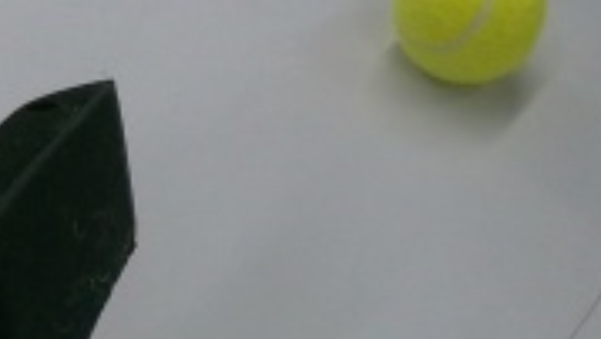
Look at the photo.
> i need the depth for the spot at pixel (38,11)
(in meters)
0.350
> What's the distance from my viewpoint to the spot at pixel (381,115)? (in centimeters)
31.5
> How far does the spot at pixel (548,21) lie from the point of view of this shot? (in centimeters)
36.9
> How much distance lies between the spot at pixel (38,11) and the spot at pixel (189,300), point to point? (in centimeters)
17.3
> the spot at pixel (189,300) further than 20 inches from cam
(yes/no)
no
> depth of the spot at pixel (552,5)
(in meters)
0.378
